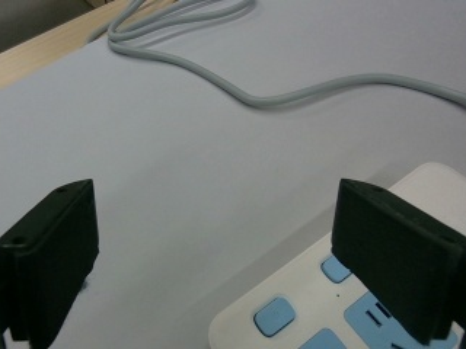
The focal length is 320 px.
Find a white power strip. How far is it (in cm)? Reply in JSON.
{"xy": [300, 309], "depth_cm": 14.8}
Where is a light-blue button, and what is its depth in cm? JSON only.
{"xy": [326, 335], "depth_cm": 14.1}
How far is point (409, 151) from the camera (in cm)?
22.0
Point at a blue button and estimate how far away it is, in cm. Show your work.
Location: (273, 317)
Edges: (259, 328), (291, 304)
Size in pixels = √((291 − 259)² + (328 − 304)²) = 40 px
Actual size ≈ 1.8 cm
Depth = focal length × actual size ÷ size in pixels = 320 × 1.8 ÷ 40 = 14.4 cm
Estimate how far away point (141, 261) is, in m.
0.196
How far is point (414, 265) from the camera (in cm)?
7.1
